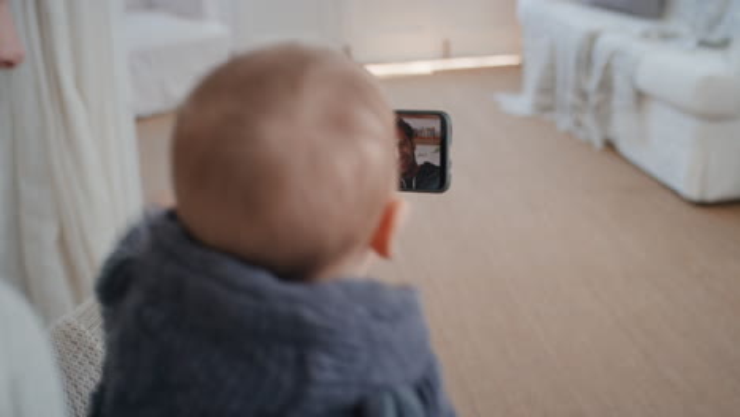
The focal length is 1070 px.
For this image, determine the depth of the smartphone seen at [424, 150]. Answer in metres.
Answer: 0.994m
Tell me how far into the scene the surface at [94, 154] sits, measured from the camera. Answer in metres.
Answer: 1.447m
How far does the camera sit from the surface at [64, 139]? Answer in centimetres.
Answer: 141.6cm
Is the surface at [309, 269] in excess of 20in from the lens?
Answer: Yep
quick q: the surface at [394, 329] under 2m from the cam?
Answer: Yep
